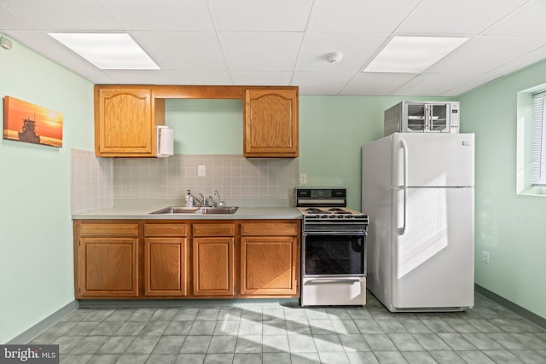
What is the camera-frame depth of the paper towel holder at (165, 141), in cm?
312.1
